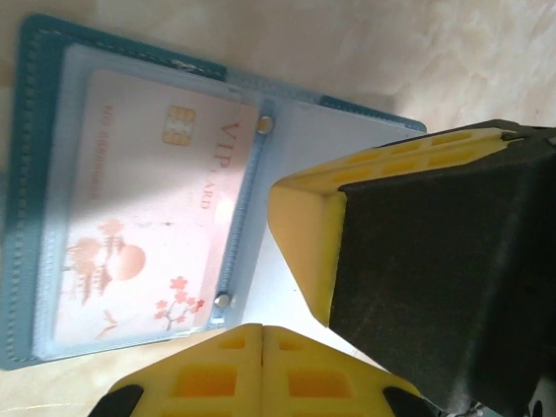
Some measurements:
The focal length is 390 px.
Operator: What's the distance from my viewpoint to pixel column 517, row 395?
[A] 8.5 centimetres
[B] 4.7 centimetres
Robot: A
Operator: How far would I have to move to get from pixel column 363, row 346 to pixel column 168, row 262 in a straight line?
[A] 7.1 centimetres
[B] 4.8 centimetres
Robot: A
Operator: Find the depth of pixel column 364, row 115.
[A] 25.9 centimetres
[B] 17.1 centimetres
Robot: B
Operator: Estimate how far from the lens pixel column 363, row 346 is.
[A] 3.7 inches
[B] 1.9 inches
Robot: A
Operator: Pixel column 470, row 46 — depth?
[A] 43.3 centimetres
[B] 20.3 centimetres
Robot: B
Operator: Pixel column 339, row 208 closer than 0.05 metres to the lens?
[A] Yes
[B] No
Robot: B
